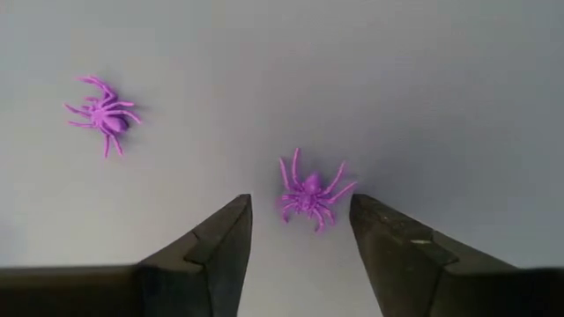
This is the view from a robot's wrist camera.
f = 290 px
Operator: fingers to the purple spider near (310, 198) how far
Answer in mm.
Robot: Something like 4 millimeters.
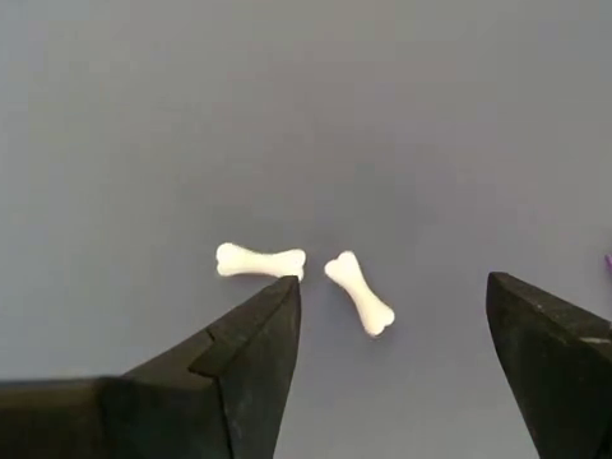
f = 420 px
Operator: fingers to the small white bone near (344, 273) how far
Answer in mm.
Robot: Something like 18 millimeters.
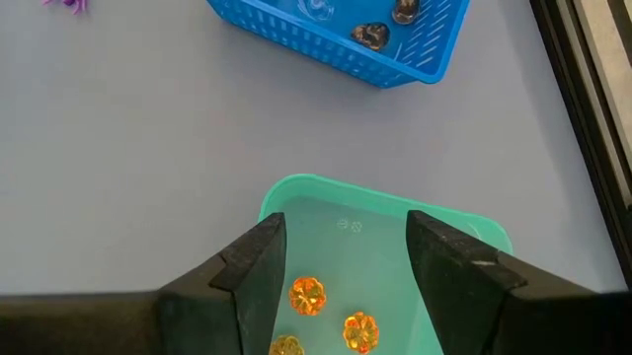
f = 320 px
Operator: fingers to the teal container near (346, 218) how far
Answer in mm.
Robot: Something like 106 millimeters.
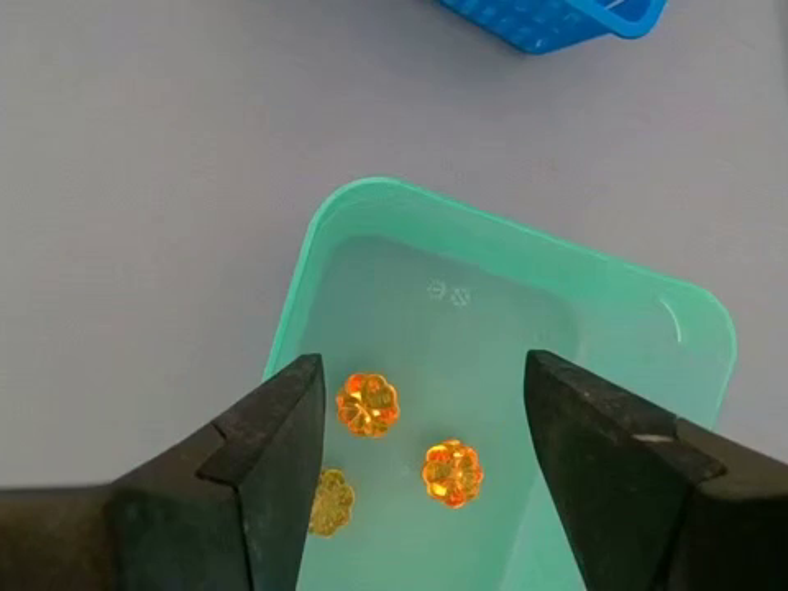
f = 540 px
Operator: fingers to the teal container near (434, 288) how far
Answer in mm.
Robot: Something like 98 millimeters.
